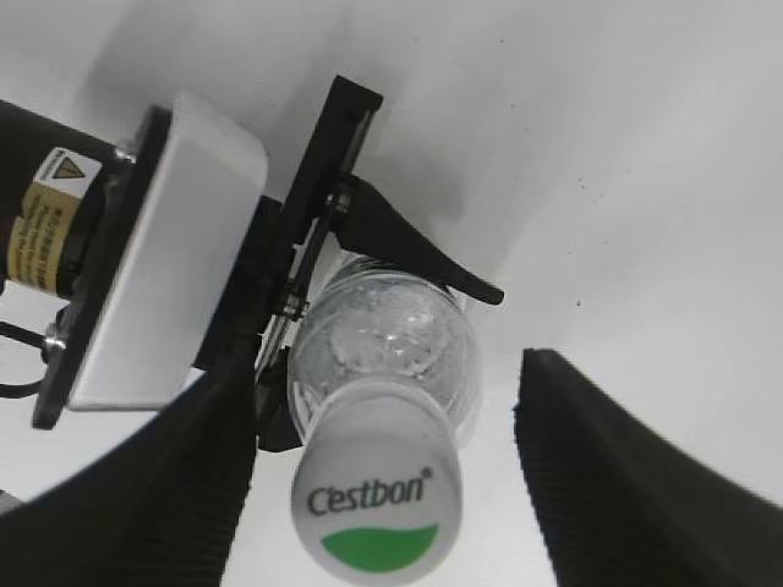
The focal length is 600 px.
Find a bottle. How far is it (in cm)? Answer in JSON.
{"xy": [406, 321], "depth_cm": 17.5}
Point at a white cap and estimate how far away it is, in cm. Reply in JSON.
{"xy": [376, 494], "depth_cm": 10.6}
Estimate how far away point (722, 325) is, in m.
0.27
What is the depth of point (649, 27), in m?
0.25
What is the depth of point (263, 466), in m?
0.30
